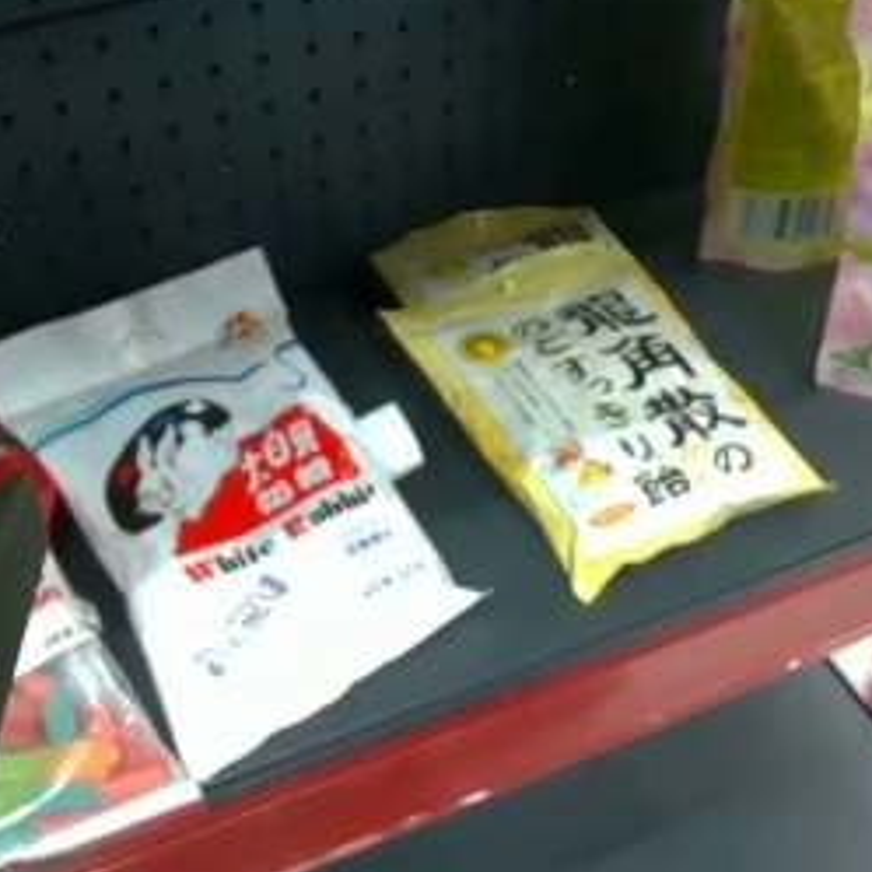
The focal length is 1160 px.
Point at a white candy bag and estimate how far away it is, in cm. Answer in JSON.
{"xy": [166, 393], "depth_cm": 50.2}
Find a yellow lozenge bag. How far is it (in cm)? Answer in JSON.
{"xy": [607, 414], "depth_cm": 52.1}
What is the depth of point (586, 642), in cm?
47.4
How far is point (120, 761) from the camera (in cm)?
42.3
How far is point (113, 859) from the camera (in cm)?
41.8
